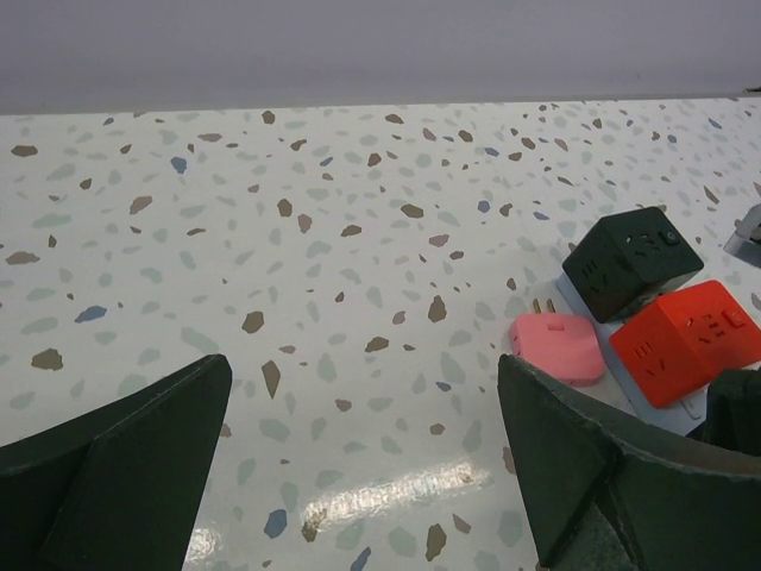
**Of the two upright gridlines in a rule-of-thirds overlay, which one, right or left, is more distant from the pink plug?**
Left

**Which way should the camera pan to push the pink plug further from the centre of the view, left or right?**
Left

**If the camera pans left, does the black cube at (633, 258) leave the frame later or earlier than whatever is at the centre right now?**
Earlier

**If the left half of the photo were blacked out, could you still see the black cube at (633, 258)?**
Yes

